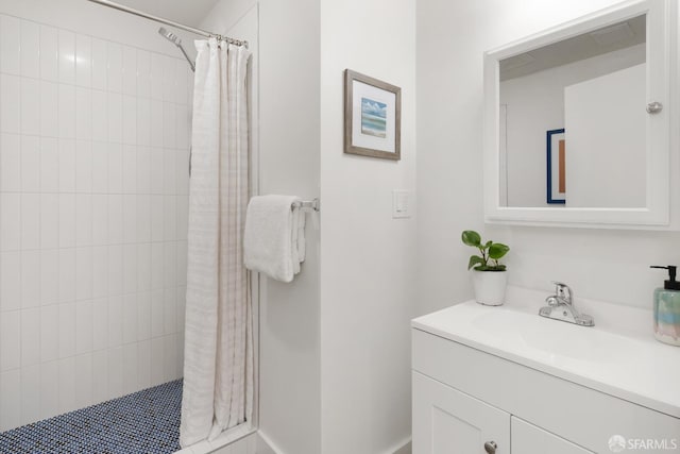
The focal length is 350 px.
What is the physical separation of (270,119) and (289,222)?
550 millimetres

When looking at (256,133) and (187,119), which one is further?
(187,119)

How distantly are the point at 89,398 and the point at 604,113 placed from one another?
2.82 m

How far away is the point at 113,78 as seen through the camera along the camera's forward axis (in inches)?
80.8

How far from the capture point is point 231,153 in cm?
163

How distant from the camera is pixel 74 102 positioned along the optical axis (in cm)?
194

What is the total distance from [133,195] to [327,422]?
1.76m

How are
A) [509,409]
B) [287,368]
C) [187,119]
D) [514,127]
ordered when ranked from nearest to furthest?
[509,409] → [514,127] → [287,368] → [187,119]

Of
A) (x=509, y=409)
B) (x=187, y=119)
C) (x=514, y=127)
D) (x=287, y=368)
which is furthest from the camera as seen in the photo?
(x=187, y=119)

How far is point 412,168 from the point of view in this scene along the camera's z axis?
164 cm

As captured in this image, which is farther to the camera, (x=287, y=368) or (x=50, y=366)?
(x=50, y=366)

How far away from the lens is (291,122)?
56.3 inches

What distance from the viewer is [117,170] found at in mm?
2080

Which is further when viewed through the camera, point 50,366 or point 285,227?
point 50,366

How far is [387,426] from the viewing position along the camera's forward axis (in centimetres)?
154

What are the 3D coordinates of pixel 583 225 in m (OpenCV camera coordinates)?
(0.77, 0.00, 1.09)

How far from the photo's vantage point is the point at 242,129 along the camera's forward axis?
1678 mm

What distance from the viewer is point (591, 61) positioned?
1090 mm

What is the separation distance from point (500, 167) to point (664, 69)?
0.50 m

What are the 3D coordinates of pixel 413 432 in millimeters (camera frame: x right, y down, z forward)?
(243, 675, 1138)

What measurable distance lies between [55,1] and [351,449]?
2.68 metres

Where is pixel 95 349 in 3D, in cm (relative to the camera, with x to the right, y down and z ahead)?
(-145, 72, 204)

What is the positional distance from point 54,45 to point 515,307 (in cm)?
262
